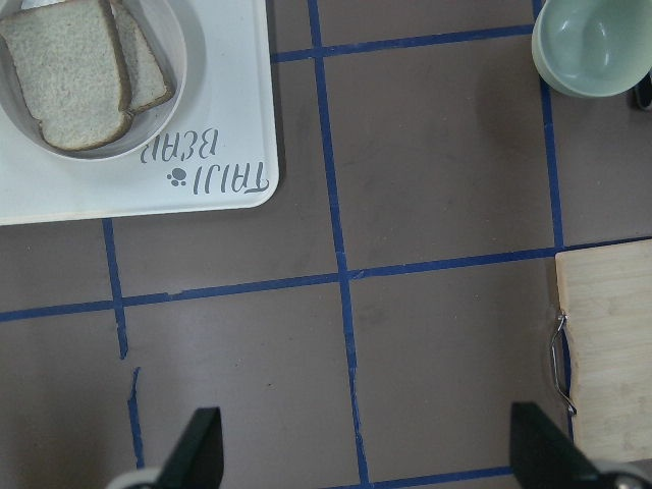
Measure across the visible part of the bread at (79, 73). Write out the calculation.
Actual span ≈ 10.8 cm
Endpoints: (21, 88), (124, 62)
Apparent span = √((124 - 21)² + (88 - 62)²) = 106 px
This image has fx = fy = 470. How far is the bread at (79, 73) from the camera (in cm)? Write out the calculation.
Depth = focal length × actual span / apparent span = 470 × 10.8 / 106 = 47.9 cm
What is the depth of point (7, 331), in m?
0.512
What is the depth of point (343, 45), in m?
0.502
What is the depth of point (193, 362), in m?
0.518
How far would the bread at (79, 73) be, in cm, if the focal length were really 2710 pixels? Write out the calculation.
Depth = focal length × actual span / apparent span = 2710 × 10.8 / 106 = 276.1 cm
